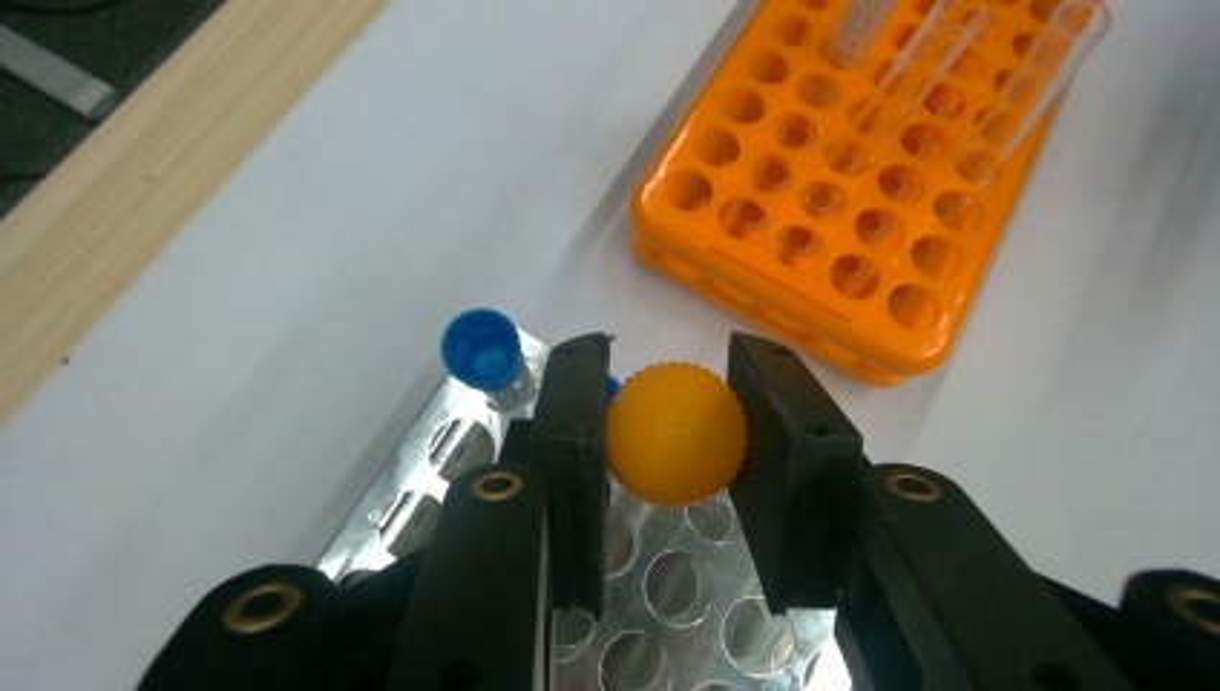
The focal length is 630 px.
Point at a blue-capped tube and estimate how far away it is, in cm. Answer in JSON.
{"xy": [481, 349], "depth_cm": 13.3}
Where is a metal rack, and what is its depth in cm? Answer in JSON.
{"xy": [677, 574], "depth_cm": 16.6}
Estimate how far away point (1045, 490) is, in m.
0.25
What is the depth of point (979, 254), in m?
0.22
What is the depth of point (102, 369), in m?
0.26
